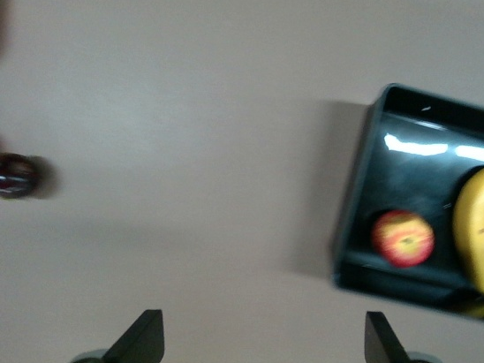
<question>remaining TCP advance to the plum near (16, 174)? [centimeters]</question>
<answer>27.5</answer>
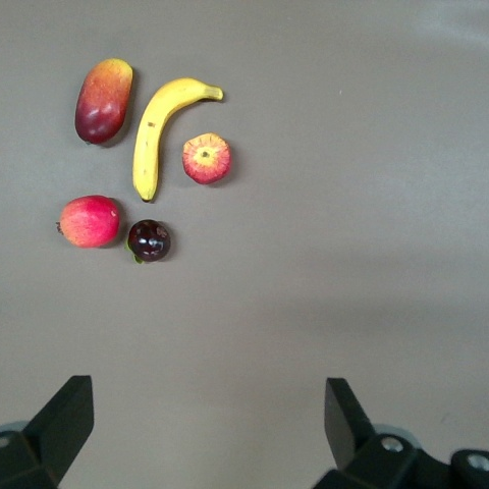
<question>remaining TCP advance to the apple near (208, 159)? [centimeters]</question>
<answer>37.1</answer>
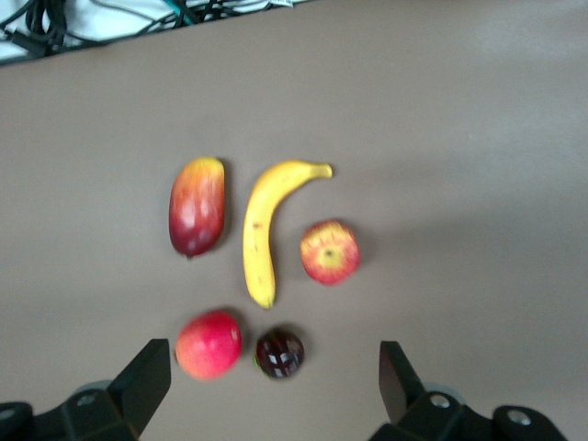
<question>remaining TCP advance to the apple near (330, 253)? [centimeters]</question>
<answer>22.4</answer>
